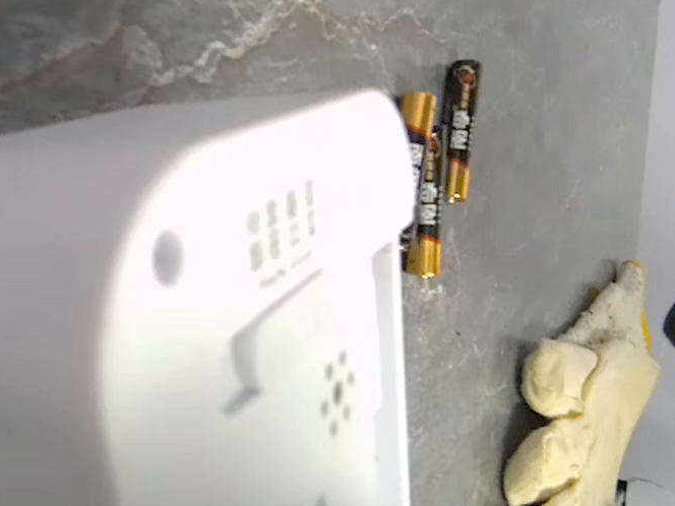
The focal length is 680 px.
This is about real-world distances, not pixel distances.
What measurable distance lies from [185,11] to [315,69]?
0.048 m

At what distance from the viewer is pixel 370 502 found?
0.100 m

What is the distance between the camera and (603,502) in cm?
49.3

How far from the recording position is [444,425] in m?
0.269

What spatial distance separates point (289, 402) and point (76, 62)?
6.5 centimetres

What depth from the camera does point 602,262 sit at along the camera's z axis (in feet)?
1.675

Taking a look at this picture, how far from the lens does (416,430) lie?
24.4cm

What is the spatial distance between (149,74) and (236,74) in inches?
1.02

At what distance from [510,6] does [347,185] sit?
23.4cm

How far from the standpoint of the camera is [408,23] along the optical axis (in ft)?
0.709

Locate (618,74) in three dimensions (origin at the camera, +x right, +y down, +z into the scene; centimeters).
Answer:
(16.9, -10.5, 50.0)

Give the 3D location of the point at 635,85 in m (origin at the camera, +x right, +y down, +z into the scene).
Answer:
(0.201, -0.109, 0.561)

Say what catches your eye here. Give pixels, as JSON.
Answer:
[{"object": "alarm", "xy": [121, 480]}]

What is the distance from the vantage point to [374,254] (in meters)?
0.097

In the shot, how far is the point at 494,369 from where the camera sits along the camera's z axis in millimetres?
317
